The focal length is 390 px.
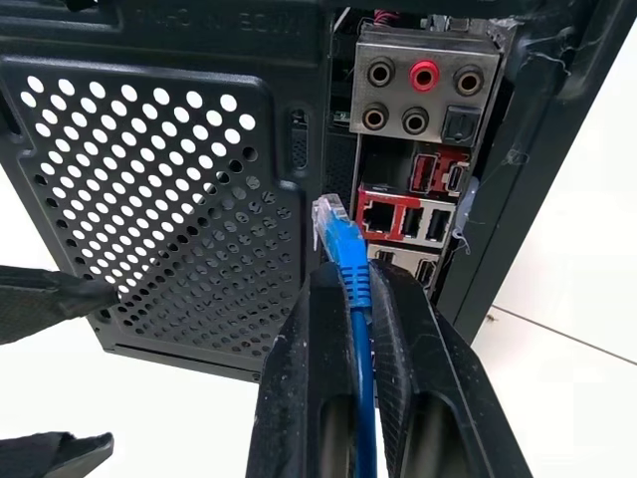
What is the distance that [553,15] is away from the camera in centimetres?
8.9

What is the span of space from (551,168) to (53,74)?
15.1cm

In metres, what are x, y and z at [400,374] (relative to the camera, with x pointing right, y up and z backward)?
(0.014, -0.021, -0.062)

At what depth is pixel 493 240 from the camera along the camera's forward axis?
0.431 feet

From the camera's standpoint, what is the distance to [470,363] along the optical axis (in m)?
0.065

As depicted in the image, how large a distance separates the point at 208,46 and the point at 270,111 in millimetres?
24

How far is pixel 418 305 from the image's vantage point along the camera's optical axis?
0.234 ft

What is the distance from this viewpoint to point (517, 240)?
13.0 cm

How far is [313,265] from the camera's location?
153 millimetres

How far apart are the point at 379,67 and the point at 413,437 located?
3.57 inches

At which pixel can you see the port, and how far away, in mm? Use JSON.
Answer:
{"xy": [379, 214], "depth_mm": 139}

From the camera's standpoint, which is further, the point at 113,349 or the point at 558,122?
the point at 113,349

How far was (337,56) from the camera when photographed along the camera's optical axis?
0.112 m

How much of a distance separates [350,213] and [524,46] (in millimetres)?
71

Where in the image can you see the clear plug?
(328,214)

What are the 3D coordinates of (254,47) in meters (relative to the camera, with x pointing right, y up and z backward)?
(-0.016, 0.052, -0.106)

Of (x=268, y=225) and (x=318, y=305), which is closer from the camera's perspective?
(x=318, y=305)

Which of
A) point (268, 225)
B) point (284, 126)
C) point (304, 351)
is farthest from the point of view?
point (268, 225)

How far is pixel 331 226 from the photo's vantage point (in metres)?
0.114
